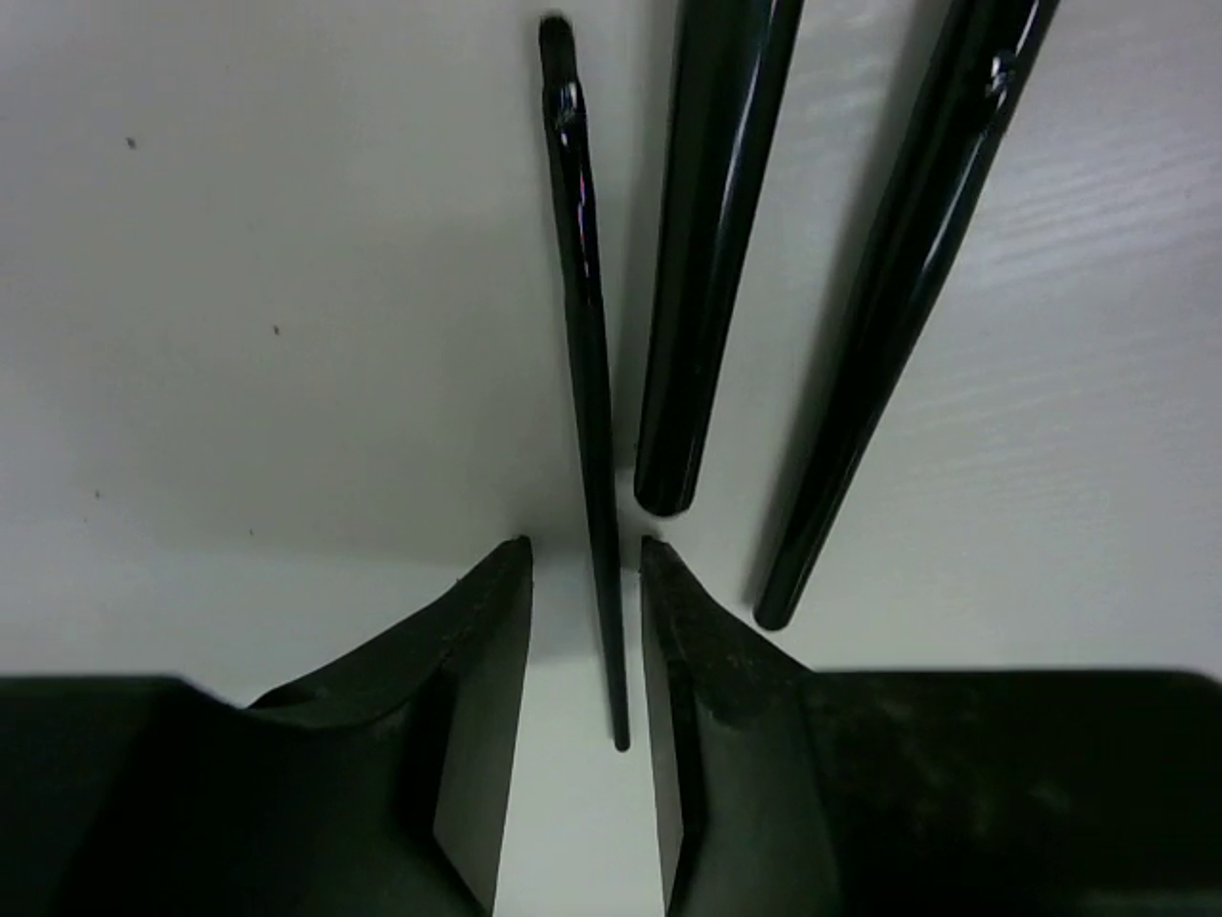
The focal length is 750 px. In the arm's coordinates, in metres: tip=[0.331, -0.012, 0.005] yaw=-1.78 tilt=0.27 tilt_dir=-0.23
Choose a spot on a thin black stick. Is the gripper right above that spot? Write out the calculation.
Thin black stick: pixel (562, 90)
Going straight down, the gripper lands at: (584, 552)
Error right in the image ≈ 0.000 m
Error up in the image ≈ 0.085 m
Image right, in the arm's axes = (cos(yaw), sin(yaw)) = (cos(-1.78), sin(-1.78)) = (-0.208, -0.978)
Image up, in the arm's axes = (-sin(yaw), cos(yaw)) = (0.978, -0.208)
Move = error right × image right + error up × image up = 0.000 × (-0.208, -0.978) + 0.085 × (0.978, -0.208) = (0.083, -0.018) m
Target = tip + move = (0.331, -0.012) + (0.083, -0.018) = (0.414, -0.030) m
Length of the move = √(0.083² + (-0.018)²) = 0.085 m
Lined up (within 0.02 m)? 0.085 ≥ 0.02, so no
